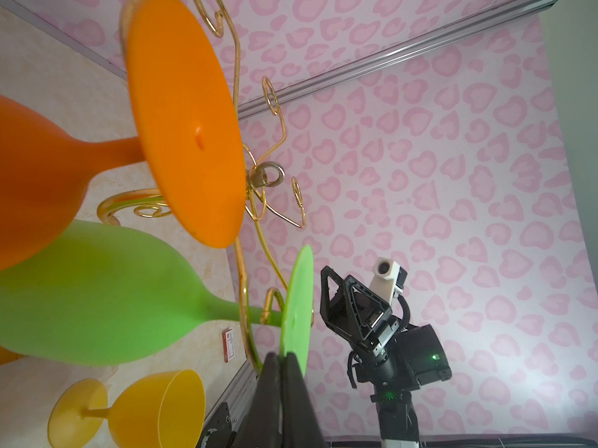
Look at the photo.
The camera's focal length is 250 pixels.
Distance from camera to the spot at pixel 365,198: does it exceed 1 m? nope
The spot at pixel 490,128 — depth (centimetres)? That's 70.5 cm.
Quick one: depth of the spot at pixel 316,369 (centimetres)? Close to 80.2 cm.
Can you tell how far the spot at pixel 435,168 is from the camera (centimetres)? The camera is 73.3 cm from the spot at pixel 435,168.
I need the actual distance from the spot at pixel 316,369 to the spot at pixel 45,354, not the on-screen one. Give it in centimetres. 78.6 cm or so.
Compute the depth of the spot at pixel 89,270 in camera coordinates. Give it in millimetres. The camera is 129 mm from the spot at pixel 89,270.
